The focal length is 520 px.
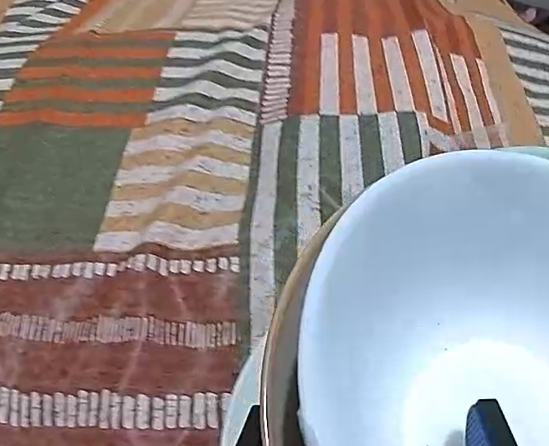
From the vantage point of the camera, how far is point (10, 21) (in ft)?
1.571

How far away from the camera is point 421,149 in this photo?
0.293 meters

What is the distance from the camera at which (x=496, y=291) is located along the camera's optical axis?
136 millimetres

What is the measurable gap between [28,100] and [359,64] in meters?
0.243

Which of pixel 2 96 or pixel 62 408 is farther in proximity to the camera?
pixel 2 96

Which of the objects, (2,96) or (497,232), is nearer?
(497,232)

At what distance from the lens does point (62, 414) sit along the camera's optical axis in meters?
0.213

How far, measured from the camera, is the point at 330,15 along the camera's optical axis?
413 mm

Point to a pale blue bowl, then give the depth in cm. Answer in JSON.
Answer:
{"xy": [512, 329], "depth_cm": 13.7}

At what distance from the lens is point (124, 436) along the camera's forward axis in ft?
0.685

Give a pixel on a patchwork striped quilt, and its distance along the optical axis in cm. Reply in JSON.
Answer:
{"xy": [85, 178], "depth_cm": 29.9}

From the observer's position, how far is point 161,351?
0.762ft

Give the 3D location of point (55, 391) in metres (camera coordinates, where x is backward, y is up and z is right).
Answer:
(-0.219, -0.074, -0.107)

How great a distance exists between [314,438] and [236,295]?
0.546 feet

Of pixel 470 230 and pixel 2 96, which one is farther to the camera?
pixel 2 96

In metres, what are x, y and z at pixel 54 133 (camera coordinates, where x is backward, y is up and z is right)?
(-0.320, 0.062, -0.148)

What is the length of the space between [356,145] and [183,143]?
10.6 centimetres

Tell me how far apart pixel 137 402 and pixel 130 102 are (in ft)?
0.680

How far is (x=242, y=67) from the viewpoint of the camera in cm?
36.8
